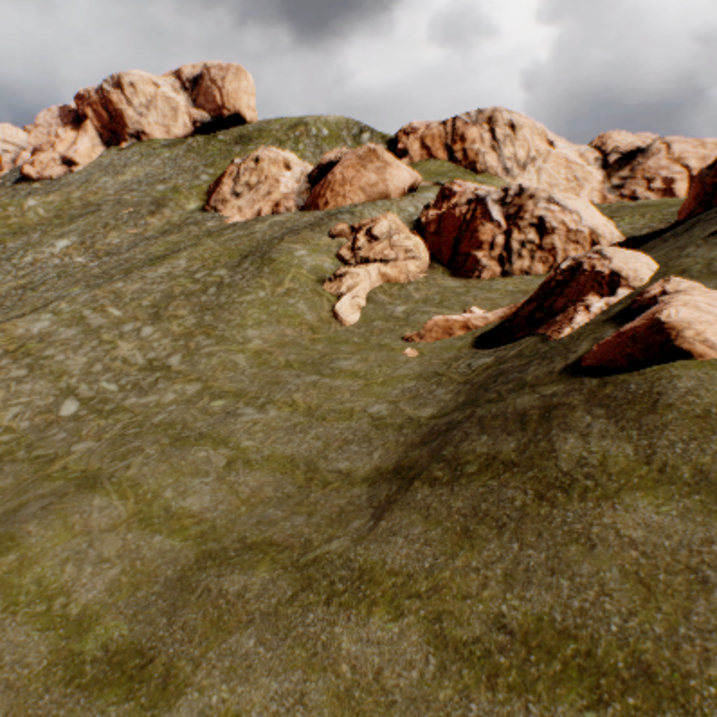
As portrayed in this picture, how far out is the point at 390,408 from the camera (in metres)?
18.1

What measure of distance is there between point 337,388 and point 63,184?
6688cm

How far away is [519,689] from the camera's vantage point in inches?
305

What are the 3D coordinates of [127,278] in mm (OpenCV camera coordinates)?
(-15016, -5259, 36654)

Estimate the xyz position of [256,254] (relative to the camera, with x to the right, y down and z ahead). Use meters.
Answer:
(-6.33, -6.47, 35.18)

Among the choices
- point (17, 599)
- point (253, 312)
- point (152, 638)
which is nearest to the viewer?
point (152, 638)

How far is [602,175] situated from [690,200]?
3760 cm

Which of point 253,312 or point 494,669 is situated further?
point 253,312

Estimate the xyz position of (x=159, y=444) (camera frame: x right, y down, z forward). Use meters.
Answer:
(-6.38, 2.69, 18.31)

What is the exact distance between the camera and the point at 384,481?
1313cm

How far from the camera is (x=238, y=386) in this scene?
74.6ft

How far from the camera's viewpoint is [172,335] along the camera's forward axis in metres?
28.0

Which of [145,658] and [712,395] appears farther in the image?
[712,395]

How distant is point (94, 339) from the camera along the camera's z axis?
28377mm

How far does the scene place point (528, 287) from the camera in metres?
30.4

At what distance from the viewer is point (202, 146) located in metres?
73.9

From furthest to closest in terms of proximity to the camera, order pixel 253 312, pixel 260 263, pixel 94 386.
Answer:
pixel 260 263
pixel 253 312
pixel 94 386

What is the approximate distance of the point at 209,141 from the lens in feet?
246

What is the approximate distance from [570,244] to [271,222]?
2272cm

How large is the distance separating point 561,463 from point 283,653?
5.87 m

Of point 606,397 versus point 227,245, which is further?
point 227,245

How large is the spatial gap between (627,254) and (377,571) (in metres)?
14.2

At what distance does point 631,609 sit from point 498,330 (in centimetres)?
1542
